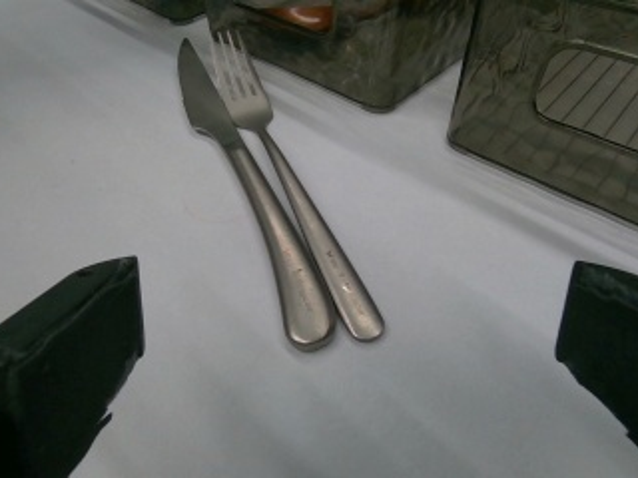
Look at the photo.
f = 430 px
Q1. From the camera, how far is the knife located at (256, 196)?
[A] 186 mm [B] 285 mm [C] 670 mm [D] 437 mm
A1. [A]

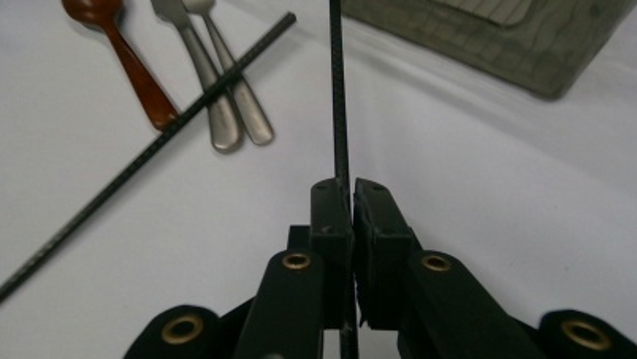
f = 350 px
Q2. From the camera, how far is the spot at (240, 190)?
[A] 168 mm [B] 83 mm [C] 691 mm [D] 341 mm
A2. [A]

